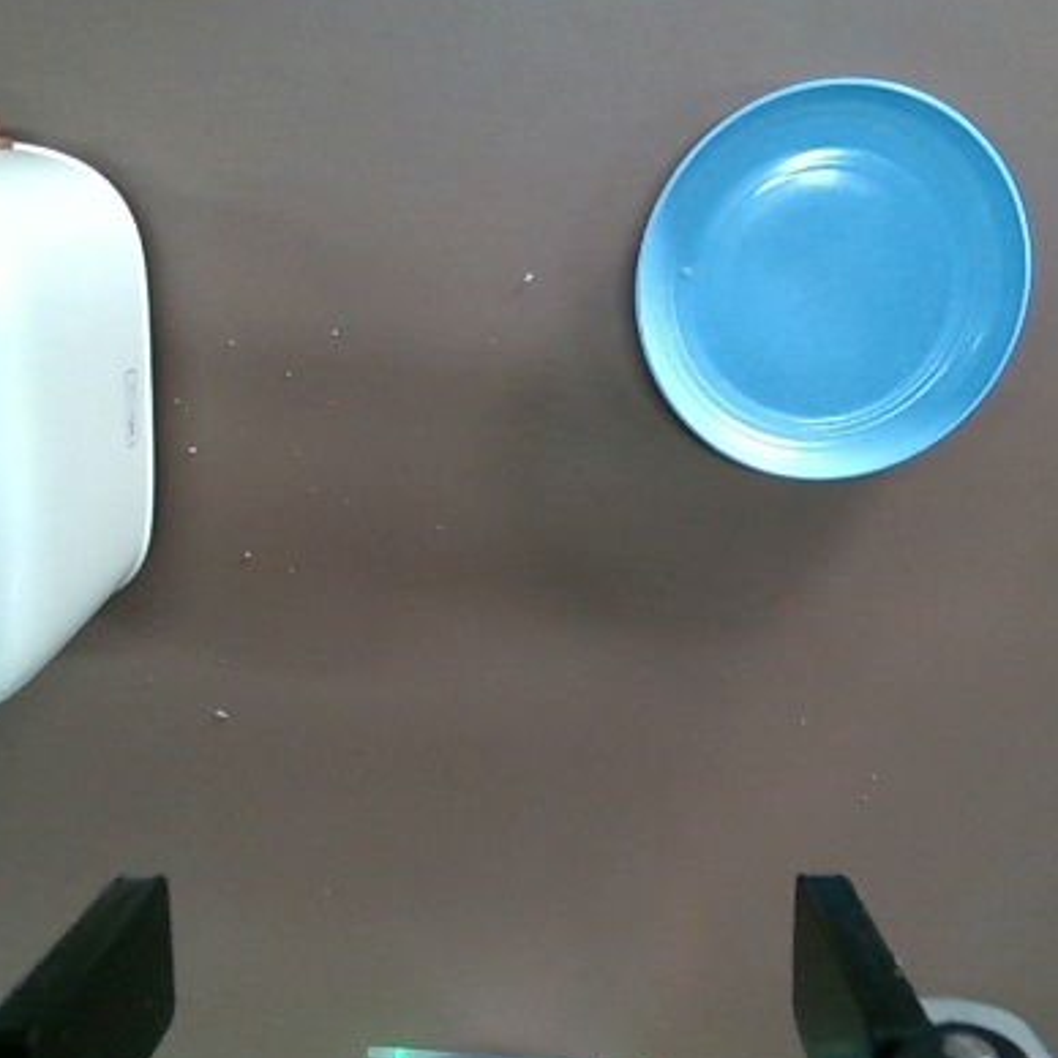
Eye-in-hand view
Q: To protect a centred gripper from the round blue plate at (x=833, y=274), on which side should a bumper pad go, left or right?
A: right
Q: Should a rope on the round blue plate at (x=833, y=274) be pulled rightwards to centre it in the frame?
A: no
